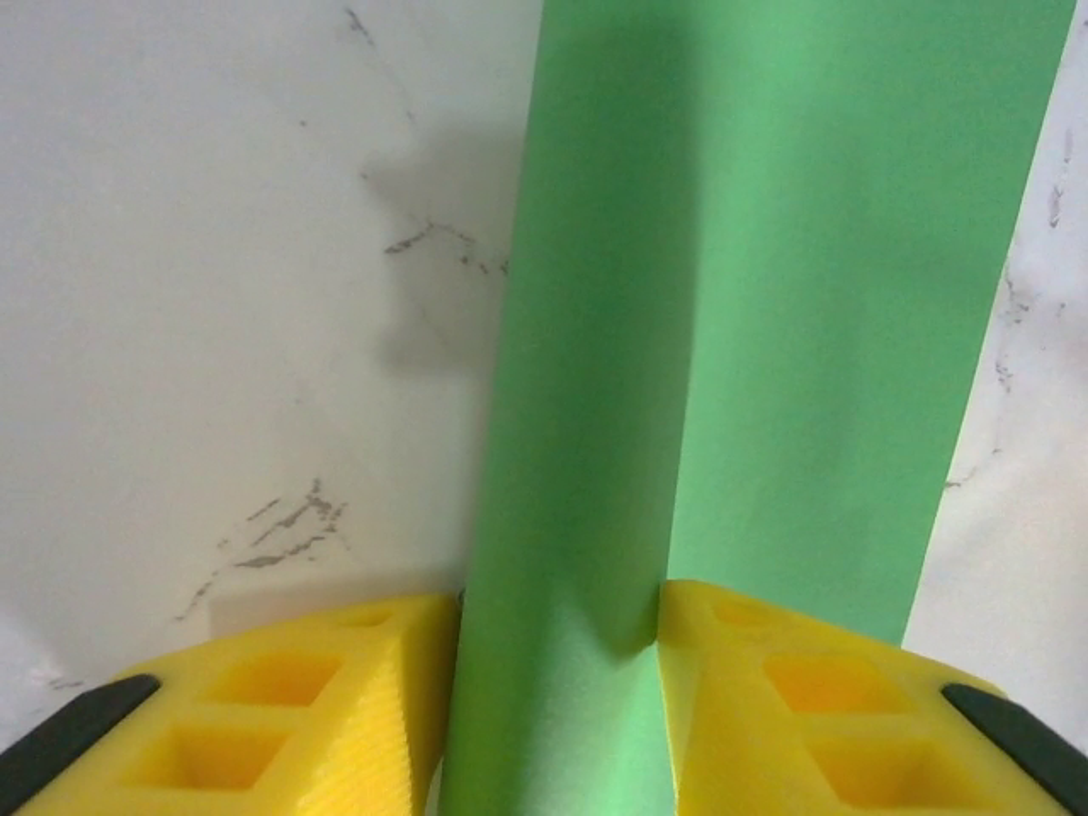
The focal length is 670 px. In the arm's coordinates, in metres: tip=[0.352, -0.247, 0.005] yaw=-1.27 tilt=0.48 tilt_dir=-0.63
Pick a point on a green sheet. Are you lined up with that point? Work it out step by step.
Green sheet: at (772, 186)
Spot straight below the gripper: (548, 612)
Error right in the picture ≈ 0.031 m
Error up in the picture ≈ 0.059 m
Picture right, in the arm's axes = (cos(yaw), sin(yaw)) = (cos(-1.27), sin(-1.27)) = (0.296, -0.955)
Picture up, in the arm's axes = (-sin(yaw), cos(yaw)) = (0.955, 0.296)
Move = error right · picture right + error up · picture up = 0.031 · (0.296, -0.955) + 0.059 · (0.955, 0.296) = (0.066, -0.012) m
Goal = tip + move = (0.352, -0.247) + (0.066, -0.012) = (0.418, -0.259) m
Distance to move = √(0.066² + (-0.012)²) = 0.067 m
Lined up (within 0.02 m)? 0.067 ≥ 0.02, so no
